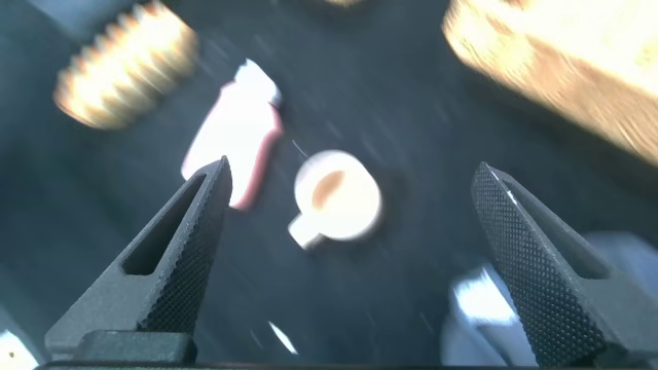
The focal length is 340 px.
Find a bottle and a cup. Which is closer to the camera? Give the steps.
Bottle: at (241, 130), depth ≈ 28.1 cm
Cup: at (336, 189), depth ≈ 25.1 cm
Depths: 25.1 < 28.1
Answer: cup
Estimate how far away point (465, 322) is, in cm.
21.7
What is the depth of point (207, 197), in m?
0.11
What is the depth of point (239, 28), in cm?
32.8
